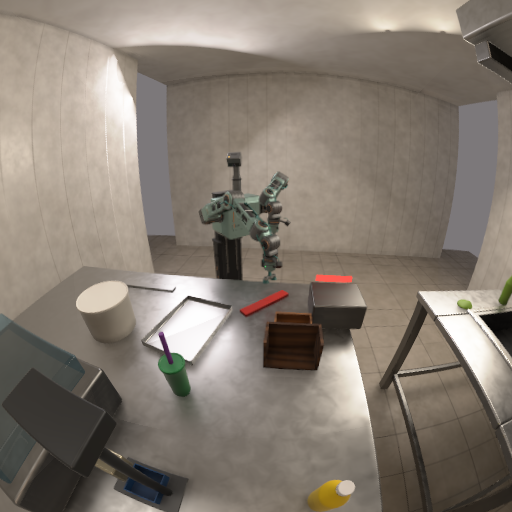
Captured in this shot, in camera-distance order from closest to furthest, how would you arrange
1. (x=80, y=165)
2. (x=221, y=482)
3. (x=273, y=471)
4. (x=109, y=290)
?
(x=221, y=482) < (x=273, y=471) < (x=109, y=290) < (x=80, y=165)

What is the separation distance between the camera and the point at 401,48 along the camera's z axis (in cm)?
141.4

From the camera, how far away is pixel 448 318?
2.870ft

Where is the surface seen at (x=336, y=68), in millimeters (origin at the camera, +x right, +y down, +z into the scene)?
(1146, -2668, 2407)

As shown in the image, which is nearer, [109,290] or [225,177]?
[109,290]

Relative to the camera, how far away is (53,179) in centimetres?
127.8

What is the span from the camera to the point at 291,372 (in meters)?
0.752

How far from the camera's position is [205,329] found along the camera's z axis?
3.163ft

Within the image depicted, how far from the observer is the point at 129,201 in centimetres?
237.6

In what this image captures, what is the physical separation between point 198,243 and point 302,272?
2006 mm

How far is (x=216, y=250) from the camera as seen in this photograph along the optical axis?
5.940ft

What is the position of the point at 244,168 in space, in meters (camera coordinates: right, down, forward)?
(-0.183, -1.393, 3.517)

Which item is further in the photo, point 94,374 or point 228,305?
point 228,305

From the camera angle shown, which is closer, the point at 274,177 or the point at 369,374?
the point at 274,177

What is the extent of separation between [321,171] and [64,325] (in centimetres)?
362.3

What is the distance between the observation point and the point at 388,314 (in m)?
2.265

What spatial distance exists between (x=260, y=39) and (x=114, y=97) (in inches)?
66.75

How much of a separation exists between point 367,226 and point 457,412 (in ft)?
10.278

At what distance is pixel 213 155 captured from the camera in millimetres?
3485

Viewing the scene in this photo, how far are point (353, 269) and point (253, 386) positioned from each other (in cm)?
298.2

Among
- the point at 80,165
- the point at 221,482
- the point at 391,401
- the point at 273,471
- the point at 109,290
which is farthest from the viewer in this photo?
the point at 80,165

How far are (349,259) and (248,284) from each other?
9.115ft

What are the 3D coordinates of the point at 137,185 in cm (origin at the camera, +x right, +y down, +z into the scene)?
(-144.5, -86.0, 249.2)
